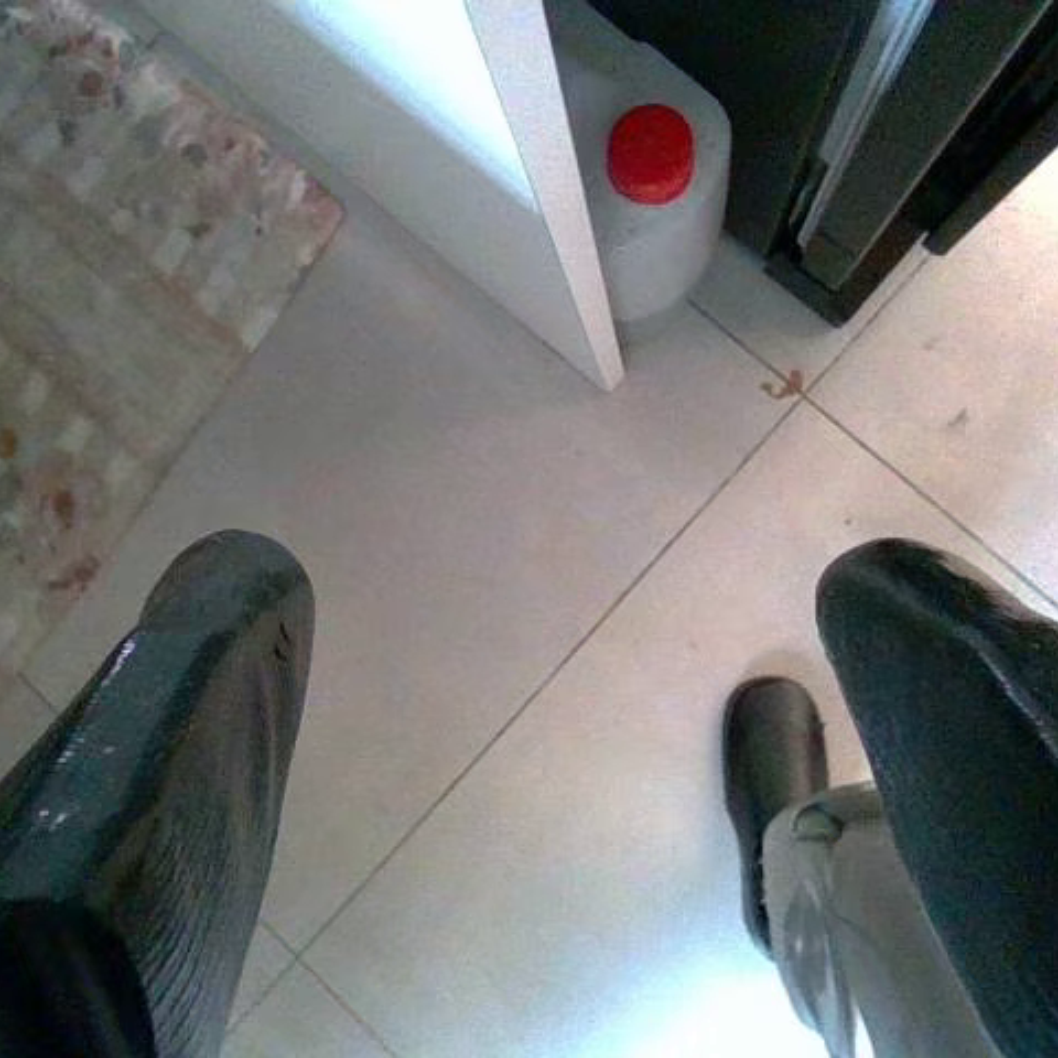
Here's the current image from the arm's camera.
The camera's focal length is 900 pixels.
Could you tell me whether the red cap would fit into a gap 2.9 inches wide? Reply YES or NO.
YES
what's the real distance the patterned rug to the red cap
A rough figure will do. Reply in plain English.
The 3D distance between the patterned rug and the red cap comes to 24 inches.
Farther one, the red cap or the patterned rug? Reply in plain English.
Of the pair the red cap and the patterned rug, the one farther out is the patterned rug.
